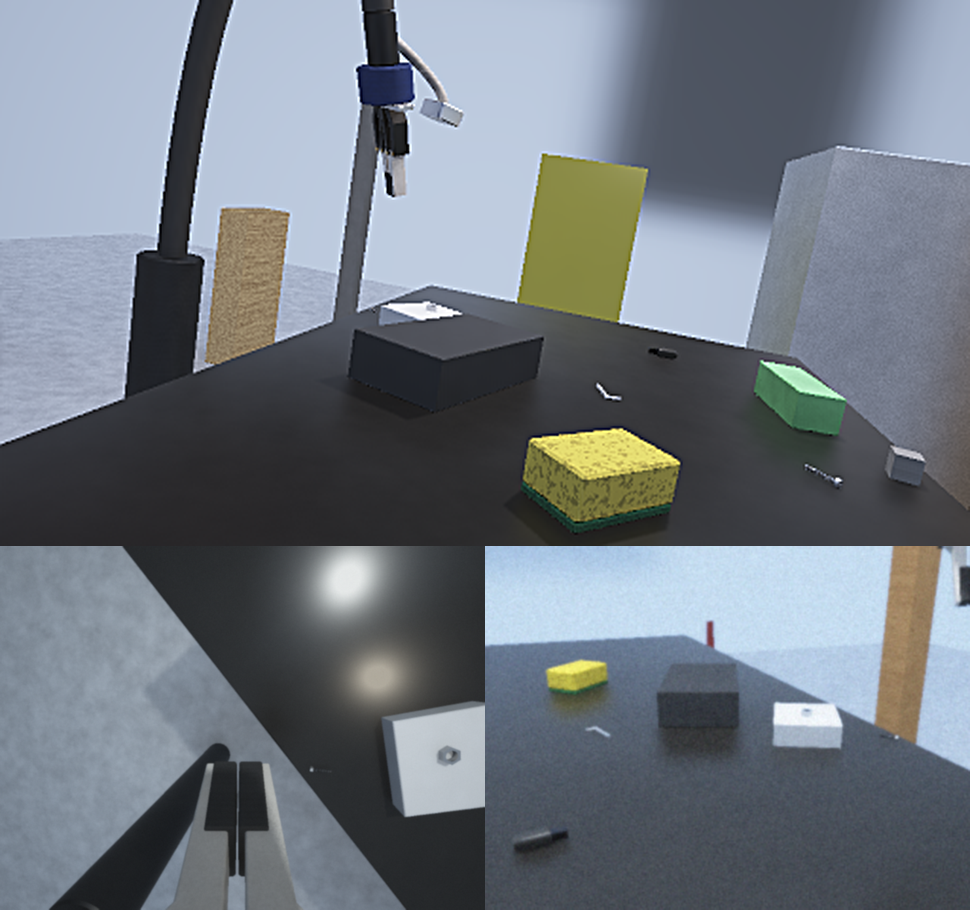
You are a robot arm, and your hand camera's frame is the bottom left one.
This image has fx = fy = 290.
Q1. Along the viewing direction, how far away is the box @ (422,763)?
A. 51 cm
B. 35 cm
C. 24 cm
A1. C

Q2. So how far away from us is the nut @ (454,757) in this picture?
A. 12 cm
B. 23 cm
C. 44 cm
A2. B

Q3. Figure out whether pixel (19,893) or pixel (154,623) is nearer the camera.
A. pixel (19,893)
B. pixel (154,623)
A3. B

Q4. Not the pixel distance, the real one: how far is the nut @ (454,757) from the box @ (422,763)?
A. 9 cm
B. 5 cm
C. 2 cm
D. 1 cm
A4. C

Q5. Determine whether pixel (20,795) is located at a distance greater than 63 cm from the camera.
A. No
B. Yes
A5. B

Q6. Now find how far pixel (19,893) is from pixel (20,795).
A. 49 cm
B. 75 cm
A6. A

